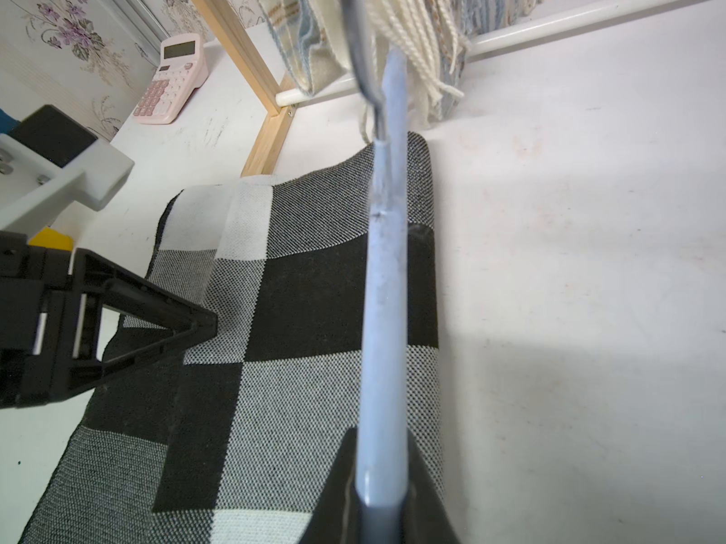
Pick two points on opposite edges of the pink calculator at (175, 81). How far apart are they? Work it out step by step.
Real span ≈ 14.8 cm
Endpoints: (158, 123), (195, 33)
Span in the image = √((195 - 158)² + (123 - 33)²) = 97 px
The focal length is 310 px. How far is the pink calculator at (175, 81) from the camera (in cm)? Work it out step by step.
Distance = focal length · real span / span in the image = 310 · 14.8 / 97 = 47.3 cm
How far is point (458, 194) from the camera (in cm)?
22.4
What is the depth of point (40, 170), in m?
0.16
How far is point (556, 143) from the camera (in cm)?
21.4
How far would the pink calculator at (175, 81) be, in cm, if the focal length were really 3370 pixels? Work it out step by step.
Distance = focal length · real span / span in the image = 3370 · 14.8 / 97 = 514.2 cm
